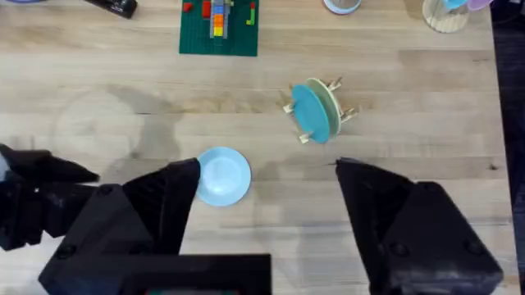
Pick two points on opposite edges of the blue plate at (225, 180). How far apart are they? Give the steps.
True size ≈ 11.4 cm
Edge pixels: (223, 147), (223, 206)
Size in the image = 206 − 147 = 59 px
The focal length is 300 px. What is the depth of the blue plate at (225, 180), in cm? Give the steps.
Distance = focal length × true size / size in the image = 300 × 11.4 / 59 = 58.0 cm
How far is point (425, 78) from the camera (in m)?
0.623
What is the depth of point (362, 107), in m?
0.612
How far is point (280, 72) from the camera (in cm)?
61.6
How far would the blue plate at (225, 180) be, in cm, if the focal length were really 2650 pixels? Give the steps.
Distance = focal length × true size / size in the image = 2650 × 11.4 / 59 = 512.0 cm
